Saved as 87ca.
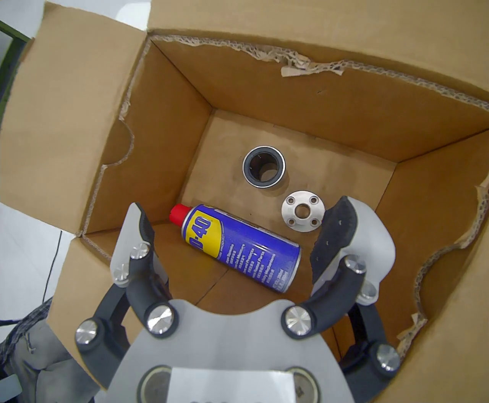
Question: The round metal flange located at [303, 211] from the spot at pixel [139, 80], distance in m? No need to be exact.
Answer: 0.25

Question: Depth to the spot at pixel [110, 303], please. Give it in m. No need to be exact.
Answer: 0.07

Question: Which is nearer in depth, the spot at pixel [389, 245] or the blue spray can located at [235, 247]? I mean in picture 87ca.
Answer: spot at pixel [389, 245]

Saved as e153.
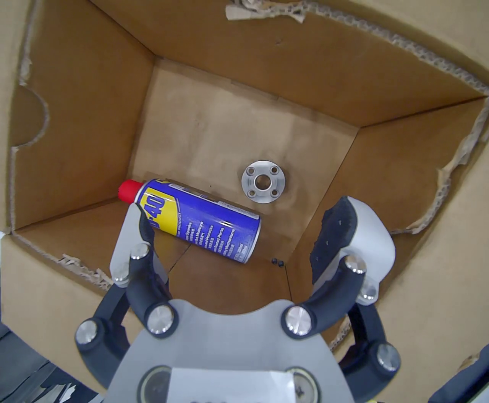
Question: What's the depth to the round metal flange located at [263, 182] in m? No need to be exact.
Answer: 0.24

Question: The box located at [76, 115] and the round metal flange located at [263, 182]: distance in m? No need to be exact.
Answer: 0.22

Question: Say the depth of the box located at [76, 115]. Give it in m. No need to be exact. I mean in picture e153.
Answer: 0.18

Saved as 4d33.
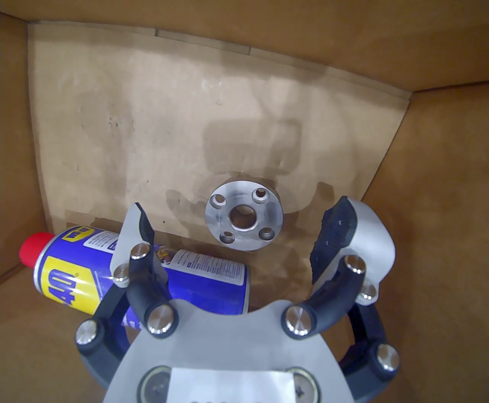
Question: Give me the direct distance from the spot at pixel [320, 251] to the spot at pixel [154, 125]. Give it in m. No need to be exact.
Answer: 0.14

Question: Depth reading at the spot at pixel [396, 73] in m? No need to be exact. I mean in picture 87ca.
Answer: 0.10

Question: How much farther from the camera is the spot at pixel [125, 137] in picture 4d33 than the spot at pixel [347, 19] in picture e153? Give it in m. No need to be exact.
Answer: 0.06

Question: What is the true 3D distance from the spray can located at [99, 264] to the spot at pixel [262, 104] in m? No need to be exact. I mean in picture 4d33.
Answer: 0.16

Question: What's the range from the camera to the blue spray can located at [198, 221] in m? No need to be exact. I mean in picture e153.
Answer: 0.22

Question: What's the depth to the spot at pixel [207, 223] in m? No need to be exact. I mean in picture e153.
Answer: 0.22

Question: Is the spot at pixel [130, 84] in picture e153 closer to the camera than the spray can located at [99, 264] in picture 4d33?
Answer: no

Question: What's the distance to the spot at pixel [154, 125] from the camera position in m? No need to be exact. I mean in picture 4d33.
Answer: 0.14

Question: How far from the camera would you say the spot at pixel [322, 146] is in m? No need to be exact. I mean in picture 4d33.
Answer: 0.13

